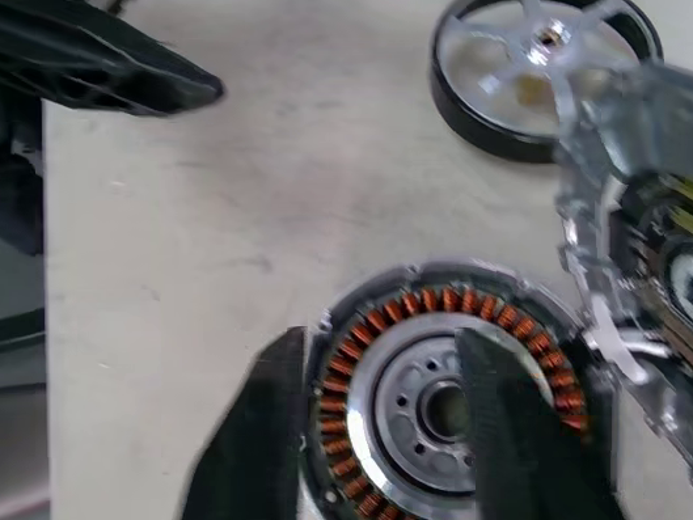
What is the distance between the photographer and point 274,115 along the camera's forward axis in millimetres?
234

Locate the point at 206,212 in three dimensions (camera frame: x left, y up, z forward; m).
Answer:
(0.058, 0.020, 0.214)

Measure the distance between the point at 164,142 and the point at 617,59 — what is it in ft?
0.637

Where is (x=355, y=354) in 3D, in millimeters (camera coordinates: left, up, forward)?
(-3, -29, 157)

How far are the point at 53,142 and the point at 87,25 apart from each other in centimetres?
13.4

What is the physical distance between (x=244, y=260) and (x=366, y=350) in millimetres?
70

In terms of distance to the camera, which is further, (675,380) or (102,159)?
(102,159)

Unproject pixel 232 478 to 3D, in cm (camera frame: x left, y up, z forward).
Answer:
(1.4, -2.7, 6.3)

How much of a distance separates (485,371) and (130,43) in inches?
4.31

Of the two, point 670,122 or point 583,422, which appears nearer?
point 670,122

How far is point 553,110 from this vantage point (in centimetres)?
21.8

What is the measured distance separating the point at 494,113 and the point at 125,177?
16.0cm

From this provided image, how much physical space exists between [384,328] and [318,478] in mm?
48

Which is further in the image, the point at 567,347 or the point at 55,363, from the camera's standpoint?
the point at 55,363

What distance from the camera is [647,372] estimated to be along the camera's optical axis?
0.428 ft

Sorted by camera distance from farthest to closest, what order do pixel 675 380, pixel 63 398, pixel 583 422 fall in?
pixel 63 398 → pixel 583 422 → pixel 675 380

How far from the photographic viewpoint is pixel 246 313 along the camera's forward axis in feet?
0.634

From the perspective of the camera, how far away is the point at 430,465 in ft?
0.474

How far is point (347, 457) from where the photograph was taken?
147 mm

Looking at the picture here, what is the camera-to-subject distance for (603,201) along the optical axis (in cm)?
12.8

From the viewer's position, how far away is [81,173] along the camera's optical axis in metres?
0.227

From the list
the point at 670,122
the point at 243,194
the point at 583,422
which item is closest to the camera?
the point at 670,122

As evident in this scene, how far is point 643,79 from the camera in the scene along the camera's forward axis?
0.331 feet
